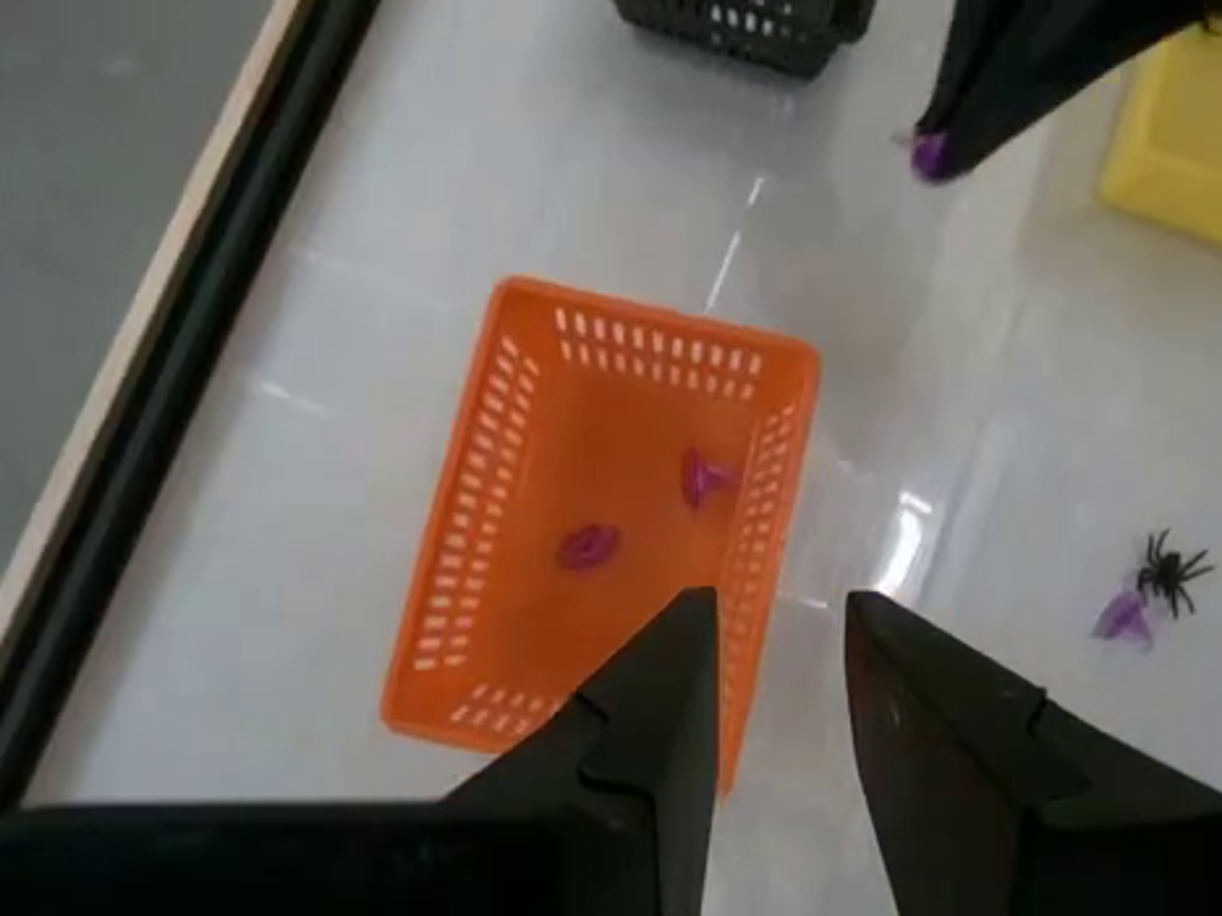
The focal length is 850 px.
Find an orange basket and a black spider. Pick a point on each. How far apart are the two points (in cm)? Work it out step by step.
Orange basket: pixel (616, 383), depth ≈ 33.5 cm
Black spider: pixel (1168, 571), depth ≈ 33.5 cm
Difference in the image plane ≈ 23.1 cm
Depth difference = 33.5 − 33.5 = 0.0 cm
Straight-line distance = √(difference in the image plane² + depth difference²) = √(23.1² + 0.0²) = 23.1 cm
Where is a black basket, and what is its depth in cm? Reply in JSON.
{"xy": [791, 48], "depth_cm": 32.7}
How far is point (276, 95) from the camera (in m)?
0.34
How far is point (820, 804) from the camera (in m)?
0.32
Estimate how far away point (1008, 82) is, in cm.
20.5
